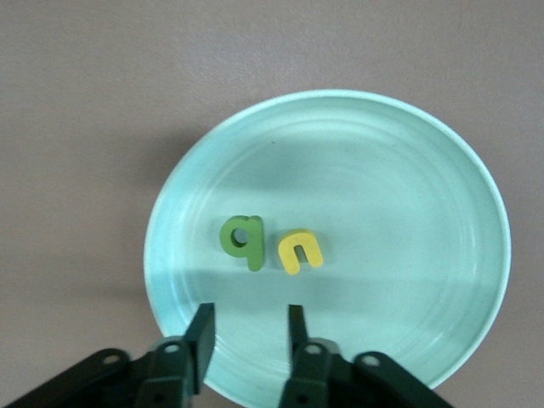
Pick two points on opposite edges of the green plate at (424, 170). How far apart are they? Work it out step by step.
True size ~ 19.3 cm
Opposite edges: (145, 267), (508, 222)
Size in pixels = sqrt((508 - 145)**2 + (267 - 222)**2) = 366 px
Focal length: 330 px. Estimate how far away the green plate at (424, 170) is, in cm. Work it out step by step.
Depth = focal length * true size / size in pixels = 330 * 19.3 / 366 = 17.4 cm
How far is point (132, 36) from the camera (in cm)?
17.2
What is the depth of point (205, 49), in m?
0.173
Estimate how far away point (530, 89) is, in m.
0.174
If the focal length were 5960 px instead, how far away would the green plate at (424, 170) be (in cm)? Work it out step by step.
Depth = focal length * true size / size in pixels = 5960 * 19.3 / 366 = 314.3 cm
